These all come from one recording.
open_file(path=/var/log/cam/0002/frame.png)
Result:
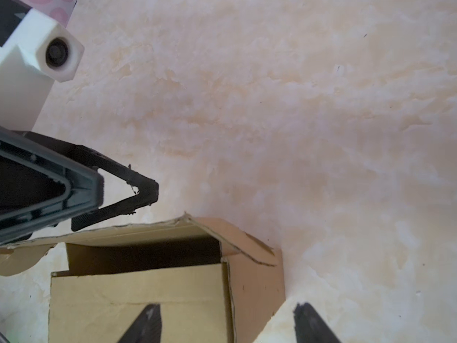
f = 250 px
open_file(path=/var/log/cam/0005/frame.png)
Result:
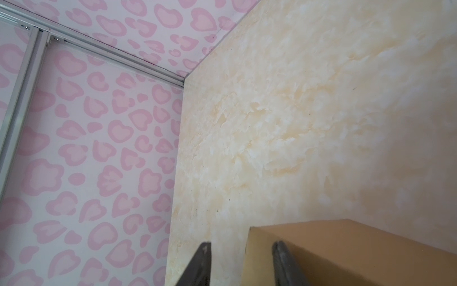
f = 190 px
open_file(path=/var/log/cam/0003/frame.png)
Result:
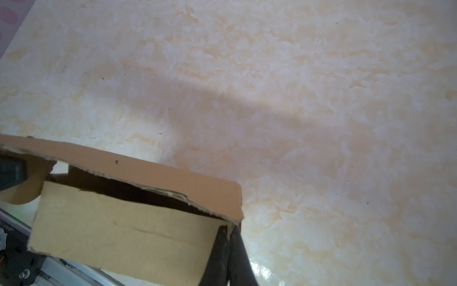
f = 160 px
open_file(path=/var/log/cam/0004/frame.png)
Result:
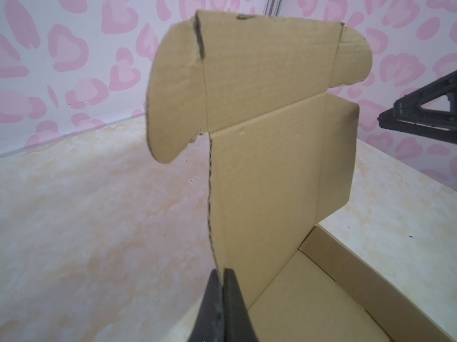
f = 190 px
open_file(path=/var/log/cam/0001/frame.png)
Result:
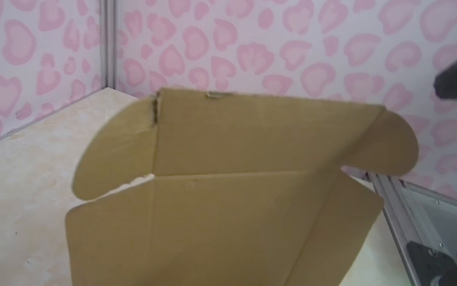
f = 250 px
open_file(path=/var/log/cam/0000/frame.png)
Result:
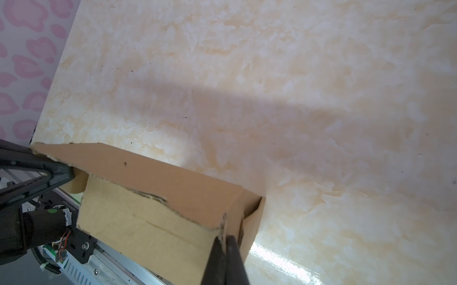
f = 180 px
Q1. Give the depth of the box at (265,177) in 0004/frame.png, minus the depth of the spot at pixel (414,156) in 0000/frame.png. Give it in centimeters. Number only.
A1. -8.5

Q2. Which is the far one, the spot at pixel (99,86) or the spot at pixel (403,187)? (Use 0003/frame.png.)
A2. spot at pixel (99,86)

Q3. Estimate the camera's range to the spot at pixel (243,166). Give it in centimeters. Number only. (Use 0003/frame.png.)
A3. 27.2

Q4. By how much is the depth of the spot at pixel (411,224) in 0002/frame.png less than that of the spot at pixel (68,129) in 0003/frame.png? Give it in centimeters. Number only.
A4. 7.7

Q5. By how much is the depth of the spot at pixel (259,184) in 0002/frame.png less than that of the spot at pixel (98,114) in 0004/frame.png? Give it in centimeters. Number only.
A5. 8.5

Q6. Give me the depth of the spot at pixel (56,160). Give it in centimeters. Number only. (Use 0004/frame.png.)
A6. 30.3

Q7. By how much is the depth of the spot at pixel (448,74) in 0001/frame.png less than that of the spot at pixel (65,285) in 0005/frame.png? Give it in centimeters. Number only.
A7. 33.4

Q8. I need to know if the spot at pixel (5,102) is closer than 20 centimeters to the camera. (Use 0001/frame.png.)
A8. No

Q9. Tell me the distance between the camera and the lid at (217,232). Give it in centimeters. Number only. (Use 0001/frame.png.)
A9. 17.7

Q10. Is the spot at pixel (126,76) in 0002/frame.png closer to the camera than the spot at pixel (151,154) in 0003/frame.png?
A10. No

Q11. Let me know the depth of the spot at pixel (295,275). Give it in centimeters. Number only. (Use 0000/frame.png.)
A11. 23.0

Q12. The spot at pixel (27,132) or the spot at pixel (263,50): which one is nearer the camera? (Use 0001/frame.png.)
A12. spot at pixel (27,132)

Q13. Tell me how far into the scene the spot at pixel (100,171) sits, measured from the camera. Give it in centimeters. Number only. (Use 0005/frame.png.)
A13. 60.6

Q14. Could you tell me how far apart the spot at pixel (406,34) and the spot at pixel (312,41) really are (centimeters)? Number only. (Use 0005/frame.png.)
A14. 11.7

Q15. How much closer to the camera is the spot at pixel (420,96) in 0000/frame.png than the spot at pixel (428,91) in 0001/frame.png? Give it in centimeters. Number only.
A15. 37.8

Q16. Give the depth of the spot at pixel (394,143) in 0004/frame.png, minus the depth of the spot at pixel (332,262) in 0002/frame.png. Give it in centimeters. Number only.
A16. 29.8

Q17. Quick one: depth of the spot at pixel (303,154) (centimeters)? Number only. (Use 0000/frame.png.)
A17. 24.9

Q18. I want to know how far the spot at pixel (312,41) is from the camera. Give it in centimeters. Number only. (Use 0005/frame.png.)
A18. 28.1

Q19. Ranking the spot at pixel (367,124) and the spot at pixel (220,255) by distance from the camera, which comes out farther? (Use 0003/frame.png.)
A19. spot at pixel (367,124)

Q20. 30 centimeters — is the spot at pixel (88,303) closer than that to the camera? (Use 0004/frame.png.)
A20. Yes

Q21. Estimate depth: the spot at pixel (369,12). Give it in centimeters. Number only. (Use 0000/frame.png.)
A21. 25.1

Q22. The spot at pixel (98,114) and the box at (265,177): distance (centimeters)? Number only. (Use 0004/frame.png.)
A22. 41.6

